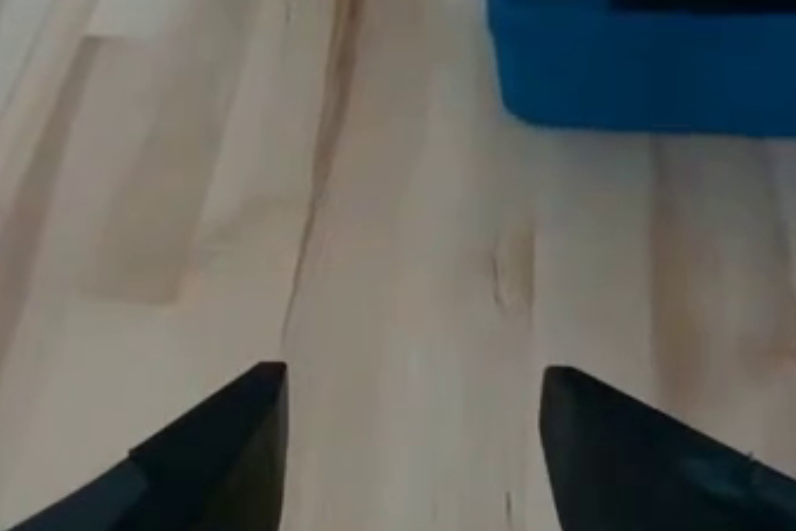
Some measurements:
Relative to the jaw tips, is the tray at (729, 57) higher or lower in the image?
Higher

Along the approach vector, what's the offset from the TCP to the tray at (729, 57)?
Roughly 182 millimeters

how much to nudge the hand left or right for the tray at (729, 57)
121 millimeters right

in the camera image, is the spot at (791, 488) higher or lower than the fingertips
Lower

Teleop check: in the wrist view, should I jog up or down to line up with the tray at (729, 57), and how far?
36 millimeters up

